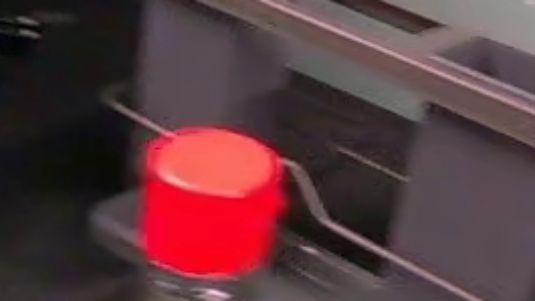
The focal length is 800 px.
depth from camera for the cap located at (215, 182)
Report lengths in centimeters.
About 17.0 cm.

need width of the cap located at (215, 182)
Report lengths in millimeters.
About 31 mm.

